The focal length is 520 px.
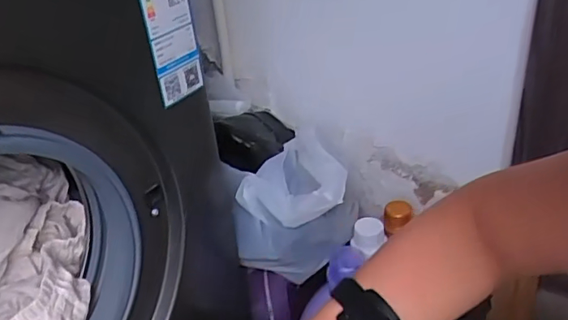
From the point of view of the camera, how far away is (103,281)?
1.897 ft

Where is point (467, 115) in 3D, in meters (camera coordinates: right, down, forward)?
(0.285, -0.069, 0.808)

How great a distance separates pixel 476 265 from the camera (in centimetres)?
39.8

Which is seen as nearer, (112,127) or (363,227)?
(112,127)

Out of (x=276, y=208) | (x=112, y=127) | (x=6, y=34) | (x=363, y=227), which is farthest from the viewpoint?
(x=363, y=227)

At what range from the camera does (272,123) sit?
2.710ft

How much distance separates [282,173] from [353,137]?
0.226m

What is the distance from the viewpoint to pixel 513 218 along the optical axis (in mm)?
387

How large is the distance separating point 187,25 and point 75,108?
151mm

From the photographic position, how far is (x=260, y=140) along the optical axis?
0.758m

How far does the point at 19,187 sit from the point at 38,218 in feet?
0.141

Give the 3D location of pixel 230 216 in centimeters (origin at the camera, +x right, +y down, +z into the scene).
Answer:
(-8.2, 8.5, 78.7)

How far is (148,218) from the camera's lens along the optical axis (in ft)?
1.964

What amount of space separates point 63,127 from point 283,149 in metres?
0.337

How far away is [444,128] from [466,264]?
1.481 feet

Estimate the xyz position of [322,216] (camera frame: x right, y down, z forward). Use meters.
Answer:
(0.054, 0.079, 0.729)

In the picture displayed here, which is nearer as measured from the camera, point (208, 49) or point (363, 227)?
point (363, 227)

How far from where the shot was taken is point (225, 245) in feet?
2.635

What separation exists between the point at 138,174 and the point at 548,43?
1.739ft

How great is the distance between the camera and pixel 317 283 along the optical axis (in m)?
0.787

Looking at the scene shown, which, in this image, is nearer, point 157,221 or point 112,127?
point 112,127

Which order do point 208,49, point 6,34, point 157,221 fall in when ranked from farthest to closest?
point 208,49 > point 157,221 > point 6,34

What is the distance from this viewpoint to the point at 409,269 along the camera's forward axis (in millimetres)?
407
